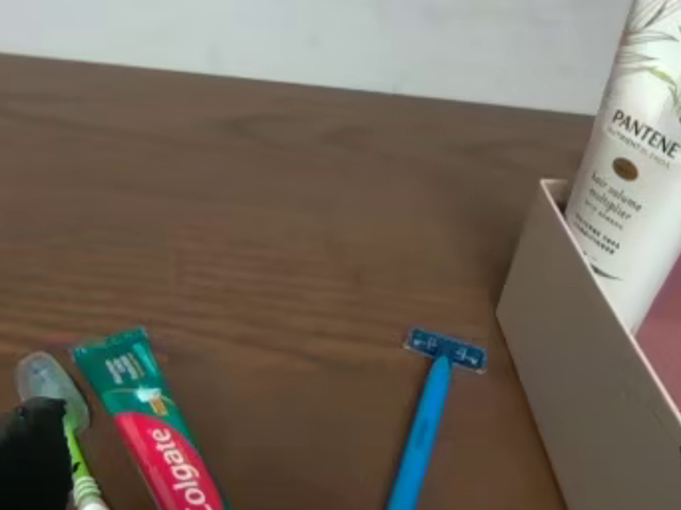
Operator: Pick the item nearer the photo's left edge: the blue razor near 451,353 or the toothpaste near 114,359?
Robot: the toothpaste
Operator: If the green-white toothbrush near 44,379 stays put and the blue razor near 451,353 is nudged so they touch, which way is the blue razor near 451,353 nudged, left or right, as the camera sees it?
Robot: left
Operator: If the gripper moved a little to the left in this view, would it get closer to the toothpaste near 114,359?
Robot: yes
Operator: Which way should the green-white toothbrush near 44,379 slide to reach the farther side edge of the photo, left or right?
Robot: right
